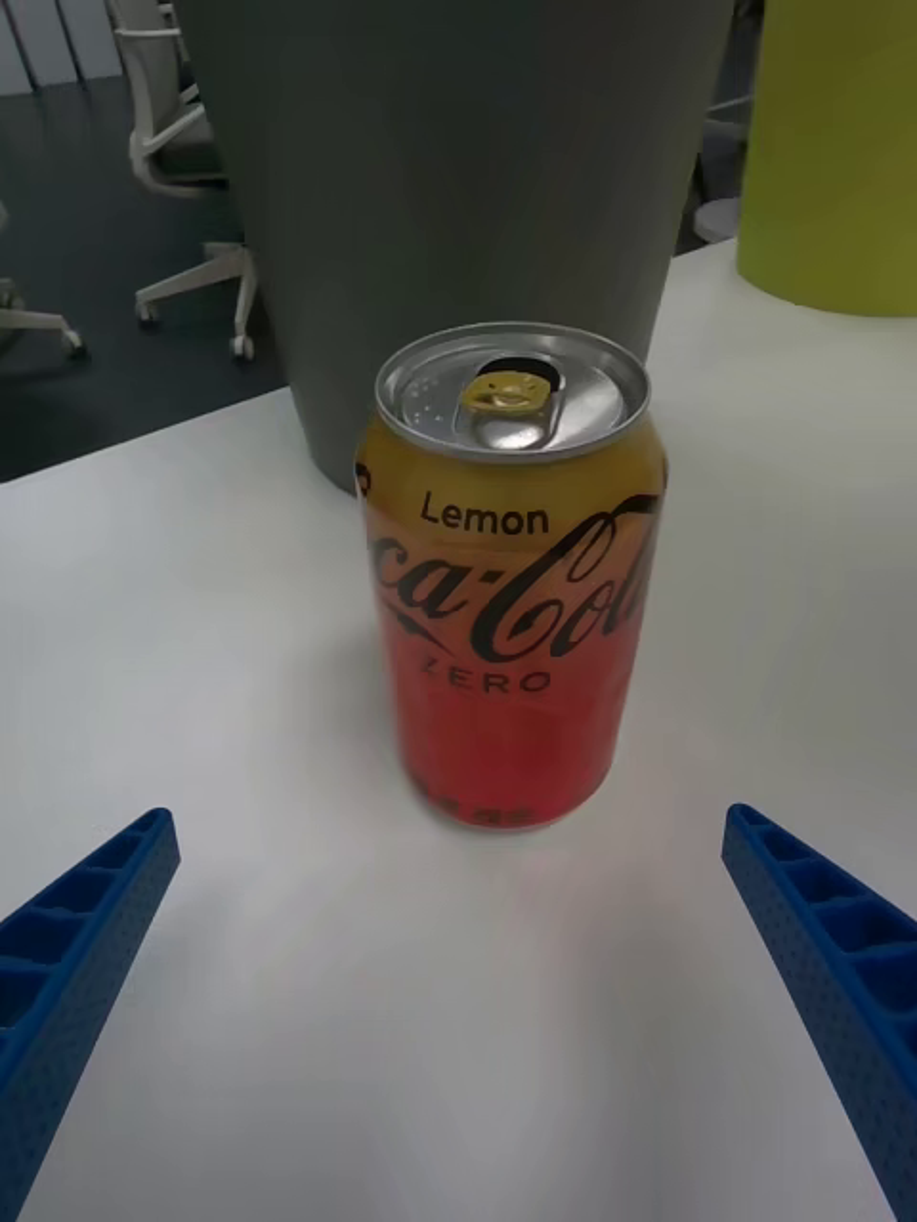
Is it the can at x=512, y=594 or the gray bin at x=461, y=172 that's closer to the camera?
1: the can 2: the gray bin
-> 1: the can
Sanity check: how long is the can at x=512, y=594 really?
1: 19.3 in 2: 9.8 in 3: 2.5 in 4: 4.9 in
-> 4: 4.9 in
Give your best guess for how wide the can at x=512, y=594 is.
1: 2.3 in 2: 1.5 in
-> 1: 2.3 in
